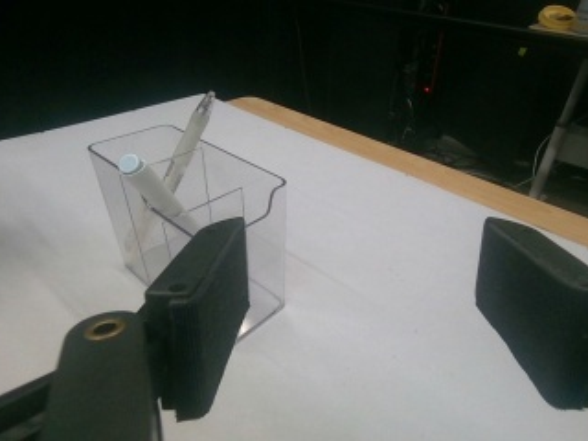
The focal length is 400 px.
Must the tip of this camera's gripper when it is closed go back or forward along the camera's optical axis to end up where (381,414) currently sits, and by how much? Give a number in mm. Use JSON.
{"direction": "forward", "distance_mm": 111}

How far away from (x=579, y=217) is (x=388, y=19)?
89.8 centimetres

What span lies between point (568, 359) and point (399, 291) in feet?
0.820

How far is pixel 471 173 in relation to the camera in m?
1.877

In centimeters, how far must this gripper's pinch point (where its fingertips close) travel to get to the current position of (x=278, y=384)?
15.9

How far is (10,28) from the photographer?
2.576 ft

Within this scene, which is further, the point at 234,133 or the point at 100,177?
the point at 234,133

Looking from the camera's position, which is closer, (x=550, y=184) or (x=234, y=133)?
(x=234, y=133)

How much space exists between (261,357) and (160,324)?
19.5 centimetres

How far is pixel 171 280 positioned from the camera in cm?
7.6

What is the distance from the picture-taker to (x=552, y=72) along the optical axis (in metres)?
1.431

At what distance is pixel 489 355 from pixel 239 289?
226mm

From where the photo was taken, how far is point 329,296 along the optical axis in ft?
0.984

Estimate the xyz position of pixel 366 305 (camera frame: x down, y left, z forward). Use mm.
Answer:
(63, -54, 292)

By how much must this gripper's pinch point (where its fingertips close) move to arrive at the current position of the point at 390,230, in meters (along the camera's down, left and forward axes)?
(0.003, -0.074, 0.260)

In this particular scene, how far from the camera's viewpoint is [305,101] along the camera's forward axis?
1.482 m

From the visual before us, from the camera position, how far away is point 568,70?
137.8 cm

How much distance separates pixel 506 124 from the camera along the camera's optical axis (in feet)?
5.433

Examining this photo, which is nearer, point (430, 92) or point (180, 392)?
point (180, 392)

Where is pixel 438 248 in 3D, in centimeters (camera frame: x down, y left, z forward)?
(2.6, -12.9, 34.9)

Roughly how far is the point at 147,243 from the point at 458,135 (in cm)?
191.9

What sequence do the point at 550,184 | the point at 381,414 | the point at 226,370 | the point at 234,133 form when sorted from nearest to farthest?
the point at 381,414, the point at 226,370, the point at 234,133, the point at 550,184

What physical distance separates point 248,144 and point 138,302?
0.291 m

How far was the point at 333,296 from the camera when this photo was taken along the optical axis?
0.984 feet

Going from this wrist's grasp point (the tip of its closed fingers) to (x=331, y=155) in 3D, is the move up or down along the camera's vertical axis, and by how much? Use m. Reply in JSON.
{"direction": "up", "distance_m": 0.089}

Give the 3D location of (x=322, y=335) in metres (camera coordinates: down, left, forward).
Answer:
(0.078, -0.020, 0.269)

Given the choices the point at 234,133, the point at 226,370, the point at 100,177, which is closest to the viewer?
the point at 226,370
